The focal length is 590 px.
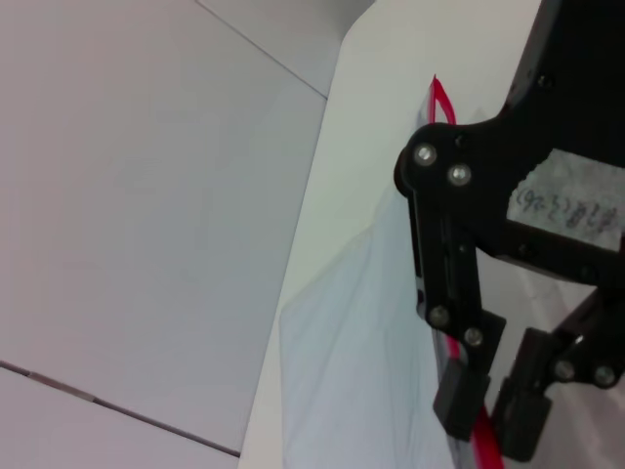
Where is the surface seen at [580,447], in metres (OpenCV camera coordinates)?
(0.094, 0.072, 0.205)

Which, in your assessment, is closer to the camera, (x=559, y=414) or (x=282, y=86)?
(x=559, y=414)

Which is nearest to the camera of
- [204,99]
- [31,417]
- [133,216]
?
[31,417]

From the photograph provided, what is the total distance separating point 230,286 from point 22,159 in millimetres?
174

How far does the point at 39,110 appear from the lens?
1.417ft

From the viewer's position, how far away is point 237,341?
45.7cm

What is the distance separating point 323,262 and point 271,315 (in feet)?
0.228

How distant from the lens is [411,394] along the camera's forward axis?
29.2 centimetres

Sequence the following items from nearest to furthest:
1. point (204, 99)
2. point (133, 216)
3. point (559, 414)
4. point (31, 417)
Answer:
1. point (559, 414)
2. point (31, 417)
3. point (133, 216)
4. point (204, 99)

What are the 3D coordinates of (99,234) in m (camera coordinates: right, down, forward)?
(-0.147, -0.002, 0.426)

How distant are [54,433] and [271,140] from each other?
0.313 m

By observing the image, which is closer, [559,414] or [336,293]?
[559,414]

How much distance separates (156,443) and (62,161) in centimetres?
20.7

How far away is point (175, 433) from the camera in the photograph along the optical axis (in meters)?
0.409

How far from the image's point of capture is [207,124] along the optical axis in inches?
20.59

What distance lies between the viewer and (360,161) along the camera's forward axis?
47.8 cm

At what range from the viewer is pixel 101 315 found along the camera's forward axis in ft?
1.334

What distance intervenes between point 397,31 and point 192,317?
0.323 meters

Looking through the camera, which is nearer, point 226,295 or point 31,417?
point 31,417

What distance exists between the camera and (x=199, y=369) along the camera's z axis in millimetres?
433

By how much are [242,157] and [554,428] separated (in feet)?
1.227

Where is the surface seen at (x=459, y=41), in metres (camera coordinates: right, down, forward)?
(0.111, -0.142, 0.435)

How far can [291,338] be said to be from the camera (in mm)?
435
